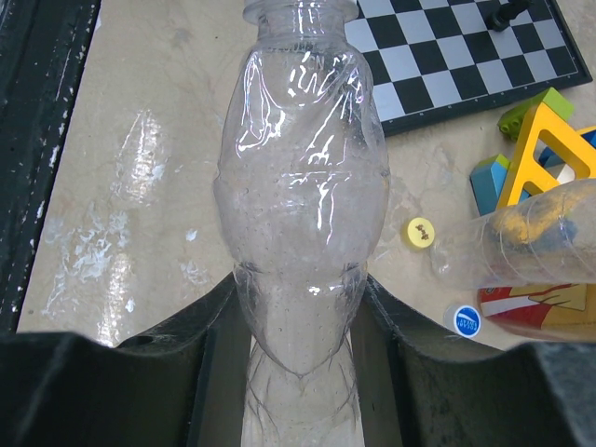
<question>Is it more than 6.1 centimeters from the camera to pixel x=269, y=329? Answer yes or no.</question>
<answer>Yes</answer>
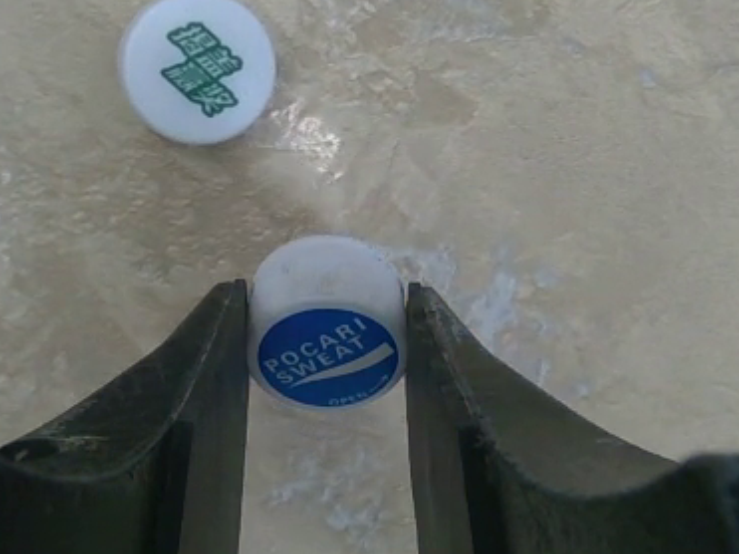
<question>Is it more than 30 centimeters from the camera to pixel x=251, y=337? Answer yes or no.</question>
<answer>No</answer>
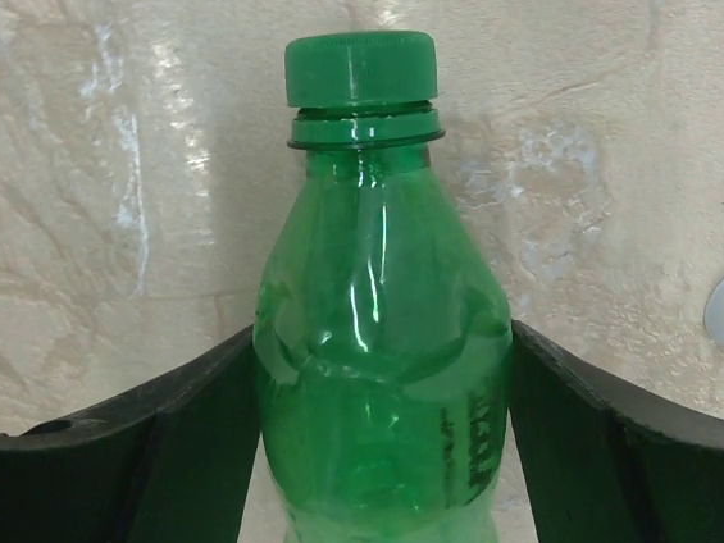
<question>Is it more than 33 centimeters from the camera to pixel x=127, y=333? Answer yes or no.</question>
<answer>No</answer>
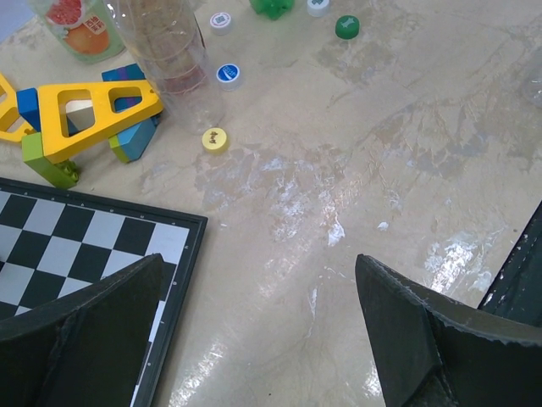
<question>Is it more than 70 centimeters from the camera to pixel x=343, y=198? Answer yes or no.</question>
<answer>No</answer>
